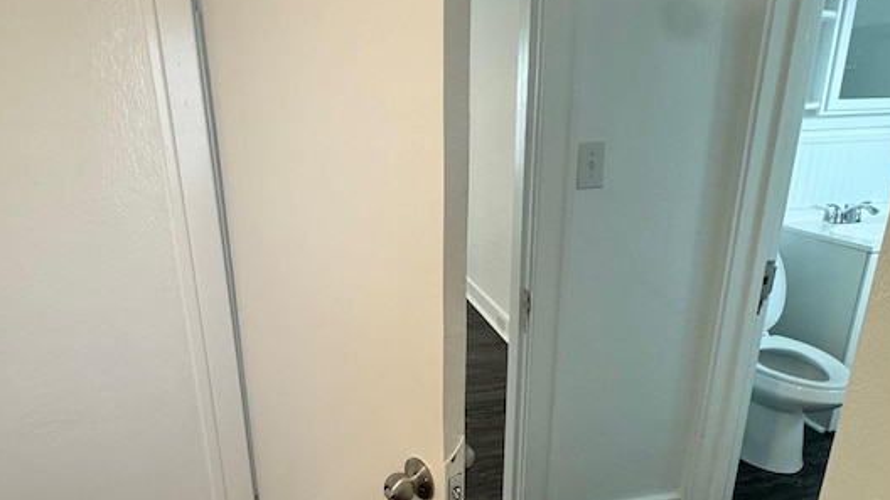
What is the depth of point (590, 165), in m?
1.536
